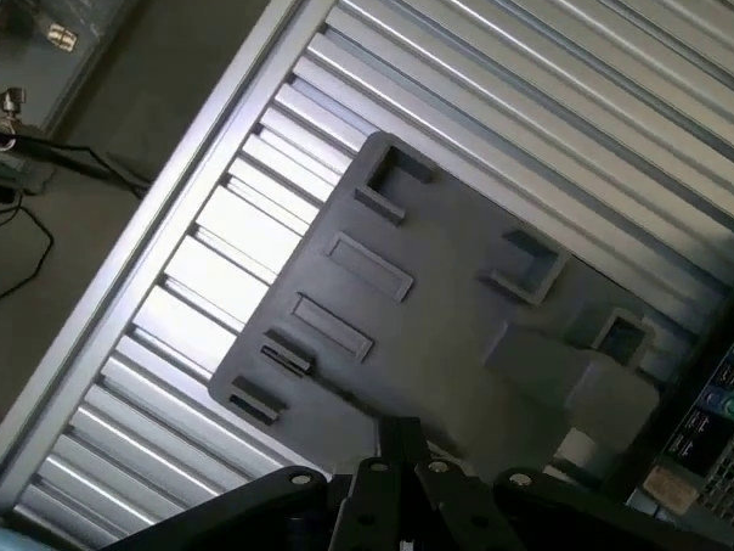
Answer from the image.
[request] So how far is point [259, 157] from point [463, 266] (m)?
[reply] 0.153
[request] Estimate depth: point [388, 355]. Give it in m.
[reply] 0.311
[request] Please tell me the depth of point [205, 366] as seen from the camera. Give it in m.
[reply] 0.316
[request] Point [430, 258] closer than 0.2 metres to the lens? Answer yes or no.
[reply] No.
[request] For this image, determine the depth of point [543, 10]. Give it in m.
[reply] 0.325
